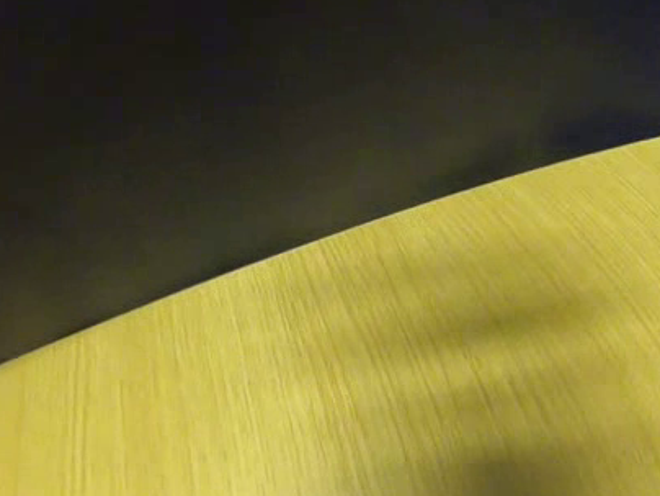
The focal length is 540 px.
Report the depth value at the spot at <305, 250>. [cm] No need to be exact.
About 27cm
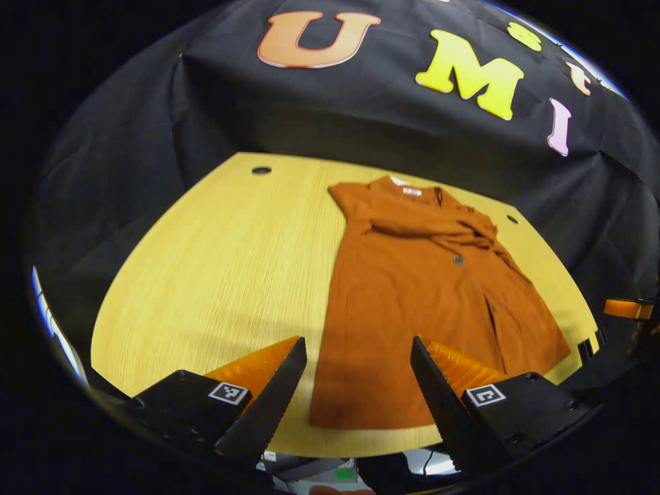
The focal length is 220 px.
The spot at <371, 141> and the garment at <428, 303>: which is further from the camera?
The spot at <371, 141>
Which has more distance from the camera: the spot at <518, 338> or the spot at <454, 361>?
The spot at <518, 338>
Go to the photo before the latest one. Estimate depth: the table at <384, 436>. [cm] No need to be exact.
About 19cm
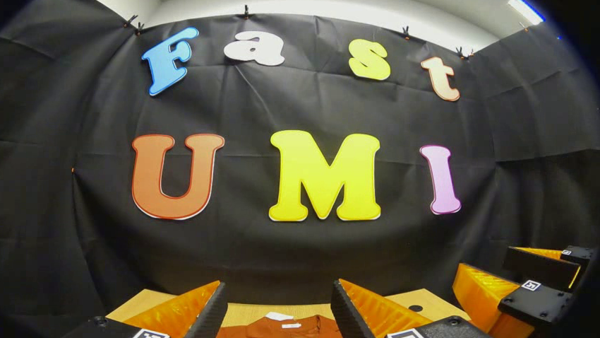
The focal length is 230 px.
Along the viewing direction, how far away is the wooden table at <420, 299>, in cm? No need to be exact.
About 62cm
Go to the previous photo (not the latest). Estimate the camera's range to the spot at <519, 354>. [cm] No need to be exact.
About 20cm
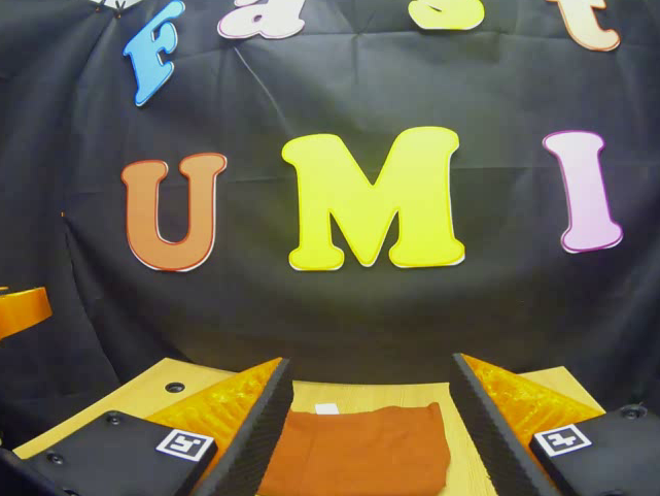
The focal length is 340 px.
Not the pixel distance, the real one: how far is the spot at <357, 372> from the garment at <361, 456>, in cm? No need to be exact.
About 26cm
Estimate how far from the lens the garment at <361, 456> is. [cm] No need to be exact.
About 48cm
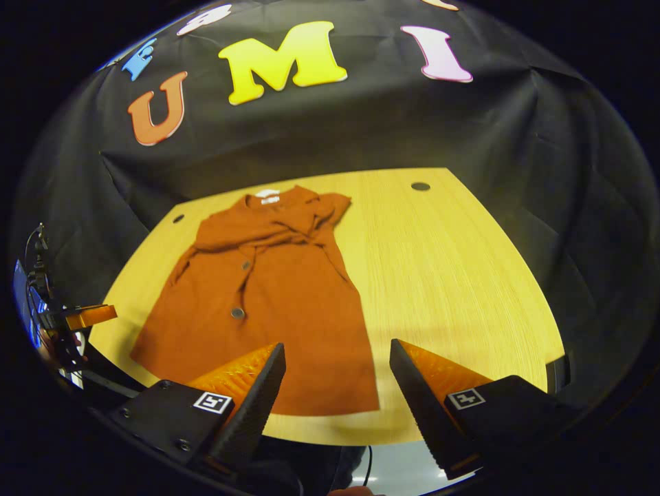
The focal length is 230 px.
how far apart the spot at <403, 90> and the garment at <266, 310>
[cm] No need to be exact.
About 71cm
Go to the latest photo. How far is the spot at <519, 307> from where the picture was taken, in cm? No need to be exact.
About 25cm
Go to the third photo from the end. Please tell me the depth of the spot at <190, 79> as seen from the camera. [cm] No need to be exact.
About 69cm
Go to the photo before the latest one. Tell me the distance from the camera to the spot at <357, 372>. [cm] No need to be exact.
About 73cm
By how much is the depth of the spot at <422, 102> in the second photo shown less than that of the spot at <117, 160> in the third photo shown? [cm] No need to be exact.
15cm
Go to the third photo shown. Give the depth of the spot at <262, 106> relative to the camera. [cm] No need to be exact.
About 71cm
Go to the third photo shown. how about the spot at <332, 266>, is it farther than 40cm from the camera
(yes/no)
Yes
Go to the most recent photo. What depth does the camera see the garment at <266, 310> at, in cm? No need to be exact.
About 33cm
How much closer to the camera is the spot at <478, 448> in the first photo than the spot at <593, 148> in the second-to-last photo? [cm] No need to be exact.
36cm
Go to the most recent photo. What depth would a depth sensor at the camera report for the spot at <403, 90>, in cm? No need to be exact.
About 46cm
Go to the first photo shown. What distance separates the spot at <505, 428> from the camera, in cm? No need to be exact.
About 18cm
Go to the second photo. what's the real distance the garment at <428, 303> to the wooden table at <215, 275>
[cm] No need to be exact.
About 29cm
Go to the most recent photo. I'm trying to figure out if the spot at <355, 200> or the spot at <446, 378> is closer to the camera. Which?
The spot at <446, 378>
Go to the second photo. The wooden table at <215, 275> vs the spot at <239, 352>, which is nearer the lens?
The spot at <239, 352>
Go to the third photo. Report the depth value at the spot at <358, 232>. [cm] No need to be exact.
About 67cm
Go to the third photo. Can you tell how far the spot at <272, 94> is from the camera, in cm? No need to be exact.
About 72cm
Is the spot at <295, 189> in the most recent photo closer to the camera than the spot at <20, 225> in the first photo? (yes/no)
No
